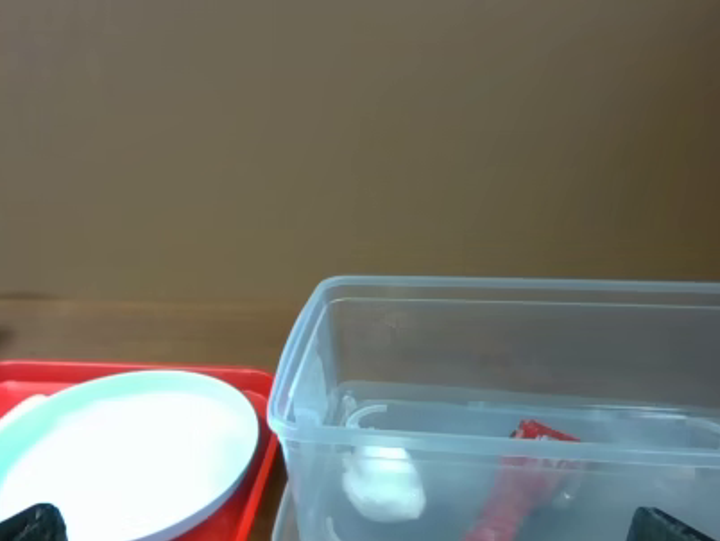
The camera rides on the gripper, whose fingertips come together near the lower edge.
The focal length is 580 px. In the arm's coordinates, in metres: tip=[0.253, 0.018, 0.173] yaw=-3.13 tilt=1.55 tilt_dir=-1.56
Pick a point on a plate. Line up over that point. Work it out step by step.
Plate: pixel (129, 450)
Spot straight below the gripper: below the picture
Error right in the picture ≈ -0.154 m
Error up in the picture ≈ 0.252 m
Picture right, in the arm's axes = (cos(yaw), sin(yaw)) = (cos(-3.13), sin(-3.13)) = (-1.000, -0.012)
Picture up, in the arm's axes = (-sin(yaw), cos(yaw)) = (0.012, -1.000)
Move = error right · picture right + error up · picture up = -0.154 · (-1.000, -0.012) + 0.252 · (0.012, -1.000) = (0.157, -0.250) m
Goal = tip + move = (0.253, 0.018) + (0.157, -0.250) = (0.410, -0.232) m
Length of the move = √(0.157² + (-0.250)²) = 0.295 m
Lined up before moving (within 0.02 m)? 0.295 ≥ 0.02, so no
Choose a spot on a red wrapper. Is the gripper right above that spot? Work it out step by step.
Red wrapper: pixel (527, 482)
Spot straight below the gripper: below the picture
Error right in the picture ≈ 0.078 m
Error up in the picture ≈ 0.131 m
Picture right, in the arm's axes = (cos(yaw), sin(yaw)) = (cos(-3.13), sin(-3.13)) = (-1.000, -0.012)
Picture up, in the arm's axes = (-sin(yaw), cos(yaw)) = (0.012, -1.000)
Move = error right · picture right + error up · picture up = 0.078 · (-1.000, -0.012) + 0.131 · (0.012, -1.000) = (-0.076, -0.132) m
Goal = tip + move = (0.253, 0.018) + (-0.076, -0.132) = (0.177, -0.114) m
Length of the move = √((-0.076)² + (-0.132)²) = 0.152 m
Lined up (within 0.02 m)? 0.152 ≥ 0.02, so no
